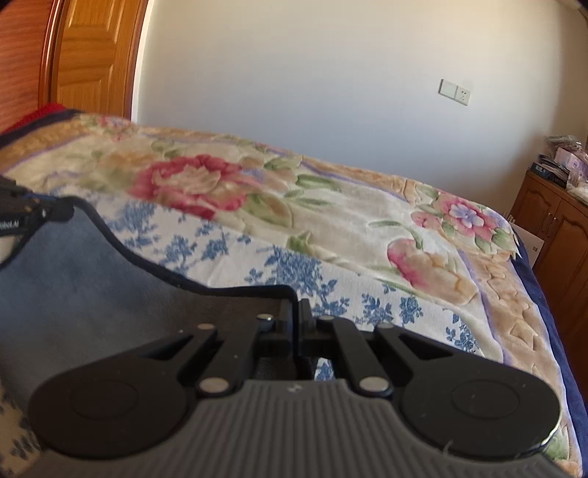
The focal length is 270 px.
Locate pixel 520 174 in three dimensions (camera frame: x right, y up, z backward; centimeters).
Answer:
(129.1, 38.5, -113.1)

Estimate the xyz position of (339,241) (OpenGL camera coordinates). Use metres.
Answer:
(0.066, 0.000, -0.406)

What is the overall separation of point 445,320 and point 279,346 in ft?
0.857

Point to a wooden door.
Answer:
(92, 55)

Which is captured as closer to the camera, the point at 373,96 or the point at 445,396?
the point at 445,396

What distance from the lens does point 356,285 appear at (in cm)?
29.2

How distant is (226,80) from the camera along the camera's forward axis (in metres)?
1.336

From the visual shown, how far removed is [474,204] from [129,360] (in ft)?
2.670

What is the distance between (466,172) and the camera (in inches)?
49.05

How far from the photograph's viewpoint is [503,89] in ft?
3.135

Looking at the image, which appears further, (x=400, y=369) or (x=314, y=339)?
(x=314, y=339)

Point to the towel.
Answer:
(74, 279)

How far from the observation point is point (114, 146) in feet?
1.900

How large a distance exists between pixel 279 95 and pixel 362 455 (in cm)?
153.0

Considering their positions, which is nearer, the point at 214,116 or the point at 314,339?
the point at 314,339

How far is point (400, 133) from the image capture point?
126.0 cm

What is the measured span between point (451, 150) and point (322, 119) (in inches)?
28.12

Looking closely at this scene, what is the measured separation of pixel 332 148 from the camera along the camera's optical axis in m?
1.397

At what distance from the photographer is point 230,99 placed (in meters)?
1.387
